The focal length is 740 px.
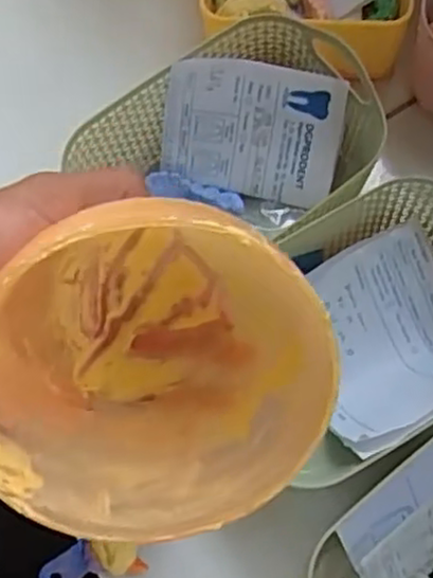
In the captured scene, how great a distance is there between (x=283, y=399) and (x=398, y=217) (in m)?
0.191

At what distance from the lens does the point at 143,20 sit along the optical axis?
2.178 ft

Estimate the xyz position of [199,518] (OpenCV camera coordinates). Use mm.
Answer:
(-6, 81, 263)

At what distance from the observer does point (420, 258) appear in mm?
422

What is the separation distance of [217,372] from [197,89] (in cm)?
20.3

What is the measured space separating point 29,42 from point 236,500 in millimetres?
541

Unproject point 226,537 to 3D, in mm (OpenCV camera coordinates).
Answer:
(6, 139, 414)

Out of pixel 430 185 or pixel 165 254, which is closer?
pixel 165 254

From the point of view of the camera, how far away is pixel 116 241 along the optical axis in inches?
11.14

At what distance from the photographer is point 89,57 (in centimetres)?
68.9

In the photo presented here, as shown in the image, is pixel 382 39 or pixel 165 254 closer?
pixel 165 254

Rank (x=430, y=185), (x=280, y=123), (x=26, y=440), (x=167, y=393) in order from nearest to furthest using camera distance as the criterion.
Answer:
1. (x=26, y=440)
2. (x=167, y=393)
3. (x=430, y=185)
4. (x=280, y=123)

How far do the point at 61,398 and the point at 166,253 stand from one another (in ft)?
0.226

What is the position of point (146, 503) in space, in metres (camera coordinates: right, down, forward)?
(-0.025, 0.079, 0.274)

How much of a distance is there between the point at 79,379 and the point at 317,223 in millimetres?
160

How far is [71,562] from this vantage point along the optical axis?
422 mm

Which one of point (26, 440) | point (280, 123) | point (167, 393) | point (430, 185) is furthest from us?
point (280, 123)

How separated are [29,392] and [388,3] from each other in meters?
0.364

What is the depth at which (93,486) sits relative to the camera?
0.276m

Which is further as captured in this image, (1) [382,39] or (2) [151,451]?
(1) [382,39]

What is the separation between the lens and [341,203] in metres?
0.387

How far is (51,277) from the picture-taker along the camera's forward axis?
0.278 m

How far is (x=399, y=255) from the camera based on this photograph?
42.3 centimetres
